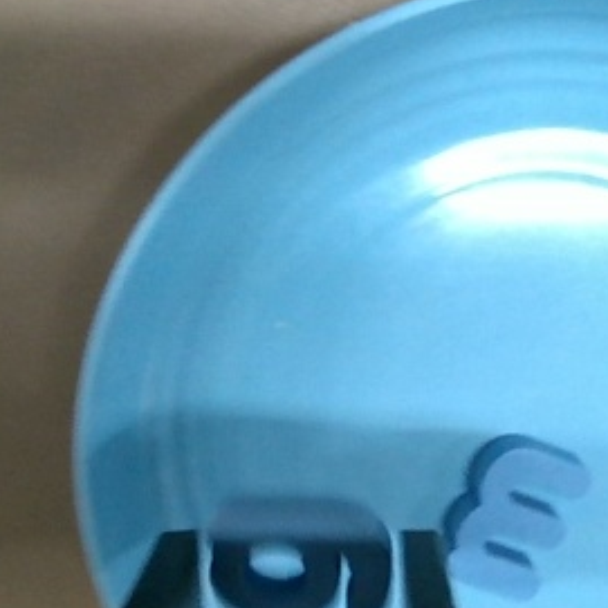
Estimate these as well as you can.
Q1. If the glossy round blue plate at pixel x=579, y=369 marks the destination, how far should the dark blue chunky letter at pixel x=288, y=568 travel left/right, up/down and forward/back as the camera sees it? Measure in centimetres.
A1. 6.3 cm to the right, 3.3 cm up, 3.3 cm forward

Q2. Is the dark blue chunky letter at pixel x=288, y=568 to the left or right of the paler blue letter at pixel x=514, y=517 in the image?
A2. left

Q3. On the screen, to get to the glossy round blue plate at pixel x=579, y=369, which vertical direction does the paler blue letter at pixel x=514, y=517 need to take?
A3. up

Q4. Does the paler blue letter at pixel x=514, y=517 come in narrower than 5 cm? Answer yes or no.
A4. yes

